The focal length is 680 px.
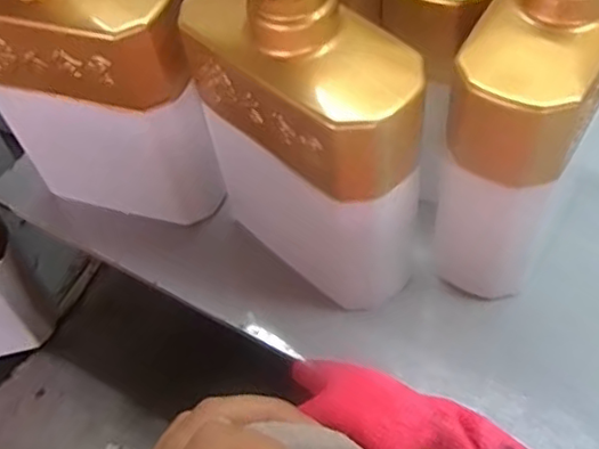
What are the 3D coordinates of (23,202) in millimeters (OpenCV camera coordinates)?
(-168, -12, 426)

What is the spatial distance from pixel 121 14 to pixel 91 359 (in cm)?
27.4

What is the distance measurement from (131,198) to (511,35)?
0.746 ft

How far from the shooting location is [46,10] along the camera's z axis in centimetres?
30.5

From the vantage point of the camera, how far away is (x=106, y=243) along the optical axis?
1.317ft

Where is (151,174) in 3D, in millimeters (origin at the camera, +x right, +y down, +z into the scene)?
(-80, -26, 376)

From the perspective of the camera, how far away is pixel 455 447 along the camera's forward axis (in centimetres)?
27.9

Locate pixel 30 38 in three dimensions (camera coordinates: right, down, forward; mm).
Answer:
(-116, -80, 309)

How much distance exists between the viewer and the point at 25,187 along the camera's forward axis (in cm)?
43.0

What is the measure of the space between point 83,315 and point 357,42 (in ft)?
1.113

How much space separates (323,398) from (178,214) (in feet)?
0.489

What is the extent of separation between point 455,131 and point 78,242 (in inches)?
9.11

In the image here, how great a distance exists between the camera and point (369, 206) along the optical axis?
28.5cm

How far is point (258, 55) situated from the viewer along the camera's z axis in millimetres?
270

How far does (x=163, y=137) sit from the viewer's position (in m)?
0.346

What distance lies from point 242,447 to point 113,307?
0.315 meters

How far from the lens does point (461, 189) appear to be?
30.0cm

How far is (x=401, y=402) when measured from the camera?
0.284 meters
